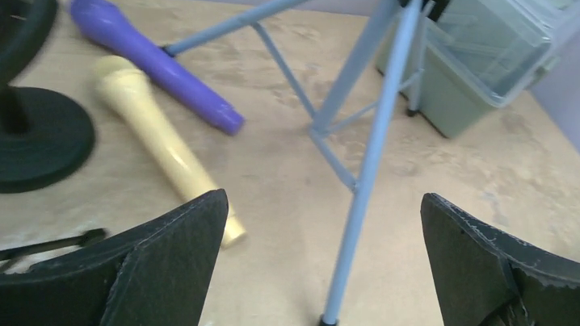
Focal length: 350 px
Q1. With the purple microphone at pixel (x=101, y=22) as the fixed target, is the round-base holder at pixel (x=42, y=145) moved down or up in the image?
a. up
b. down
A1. a. up

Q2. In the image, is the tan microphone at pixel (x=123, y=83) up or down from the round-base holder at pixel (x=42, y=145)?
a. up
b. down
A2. a. up

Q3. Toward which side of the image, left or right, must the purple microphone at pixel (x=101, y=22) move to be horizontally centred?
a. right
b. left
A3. a. right

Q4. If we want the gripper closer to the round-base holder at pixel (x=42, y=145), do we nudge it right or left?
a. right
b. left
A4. b. left

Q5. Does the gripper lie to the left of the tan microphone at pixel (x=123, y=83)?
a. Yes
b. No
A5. b. No

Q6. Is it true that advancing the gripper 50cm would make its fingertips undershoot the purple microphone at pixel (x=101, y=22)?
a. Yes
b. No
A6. b. No

